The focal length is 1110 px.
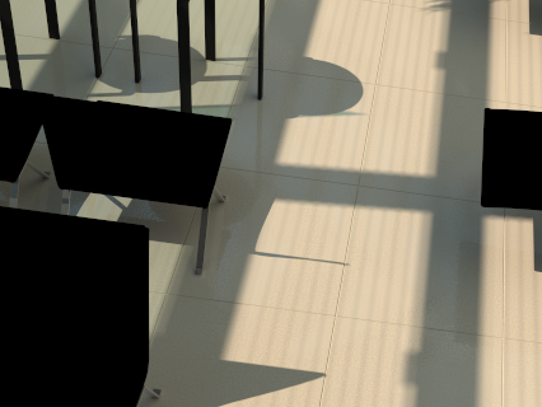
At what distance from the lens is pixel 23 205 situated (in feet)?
19.7

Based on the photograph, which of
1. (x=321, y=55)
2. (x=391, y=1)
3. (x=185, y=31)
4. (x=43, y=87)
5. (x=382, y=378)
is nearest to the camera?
(x=382, y=378)

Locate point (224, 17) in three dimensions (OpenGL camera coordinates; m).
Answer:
(-0.29, 1.19, -7.85)

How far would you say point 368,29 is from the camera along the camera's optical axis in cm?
783

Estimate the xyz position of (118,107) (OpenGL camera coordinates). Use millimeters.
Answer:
(-650, 395, -5147)

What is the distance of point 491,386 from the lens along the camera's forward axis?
5018mm

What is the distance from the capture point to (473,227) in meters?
6.05

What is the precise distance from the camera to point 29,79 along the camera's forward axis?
7.05 metres

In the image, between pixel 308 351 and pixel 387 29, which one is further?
pixel 387 29

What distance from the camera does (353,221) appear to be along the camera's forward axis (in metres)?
6.03

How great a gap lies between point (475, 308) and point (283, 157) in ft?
5.20

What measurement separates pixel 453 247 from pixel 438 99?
151 cm

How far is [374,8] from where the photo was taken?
8.10 meters

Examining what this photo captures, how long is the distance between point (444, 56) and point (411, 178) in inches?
58.3

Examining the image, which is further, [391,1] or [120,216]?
[391,1]

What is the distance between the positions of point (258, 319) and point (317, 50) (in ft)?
8.87

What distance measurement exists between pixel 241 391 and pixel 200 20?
3471 mm

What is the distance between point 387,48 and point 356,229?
6.63ft

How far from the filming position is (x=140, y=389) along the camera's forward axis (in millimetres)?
4537

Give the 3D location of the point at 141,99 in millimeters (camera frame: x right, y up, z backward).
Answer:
(-742, 577, -6937)

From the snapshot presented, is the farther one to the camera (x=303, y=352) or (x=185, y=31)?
(x=185, y=31)

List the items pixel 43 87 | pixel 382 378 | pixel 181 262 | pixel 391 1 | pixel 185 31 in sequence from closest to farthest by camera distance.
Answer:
pixel 382 378 < pixel 181 262 < pixel 185 31 < pixel 43 87 < pixel 391 1

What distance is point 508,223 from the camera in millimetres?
6087
